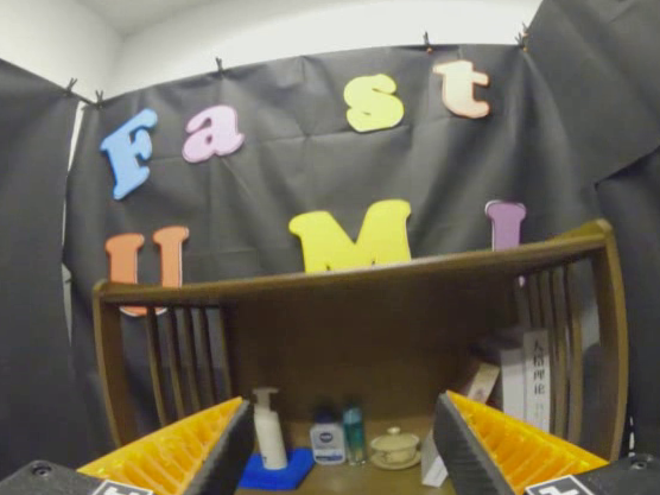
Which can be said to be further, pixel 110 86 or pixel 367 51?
pixel 110 86

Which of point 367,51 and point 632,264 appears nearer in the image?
point 632,264

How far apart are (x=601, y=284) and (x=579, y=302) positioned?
0.275ft

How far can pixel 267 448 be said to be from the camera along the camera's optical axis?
574 millimetres

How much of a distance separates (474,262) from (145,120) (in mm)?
1281

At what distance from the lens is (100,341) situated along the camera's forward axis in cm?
38.6

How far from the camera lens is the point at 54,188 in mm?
1019

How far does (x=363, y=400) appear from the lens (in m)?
0.632

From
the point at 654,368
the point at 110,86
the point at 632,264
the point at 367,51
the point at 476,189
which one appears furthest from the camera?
the point at 110,86

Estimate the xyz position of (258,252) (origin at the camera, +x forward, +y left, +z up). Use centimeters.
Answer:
(103.1, 19.6, -1.5)

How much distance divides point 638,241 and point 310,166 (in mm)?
925

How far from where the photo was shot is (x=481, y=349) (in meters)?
0.533

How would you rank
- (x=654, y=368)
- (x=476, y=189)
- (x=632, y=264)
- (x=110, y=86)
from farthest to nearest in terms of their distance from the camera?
1. (x=110, y=86)
2. (x=476, y=189)
3. (x=632, y=264)
4. (x=654, y=368)

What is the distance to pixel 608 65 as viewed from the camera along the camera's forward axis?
0.684 meters

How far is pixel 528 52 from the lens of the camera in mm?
1062

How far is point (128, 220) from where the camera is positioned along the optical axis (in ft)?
3.603

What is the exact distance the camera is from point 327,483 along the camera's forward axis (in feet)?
1.698

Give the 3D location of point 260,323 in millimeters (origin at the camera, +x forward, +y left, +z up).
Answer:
(695, 130, -163)

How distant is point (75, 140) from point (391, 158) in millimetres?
1163

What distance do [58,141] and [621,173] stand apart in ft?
5.745

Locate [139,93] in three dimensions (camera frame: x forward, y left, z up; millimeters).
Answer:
(1215, 735, 673)

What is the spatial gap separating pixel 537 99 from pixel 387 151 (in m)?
0.568
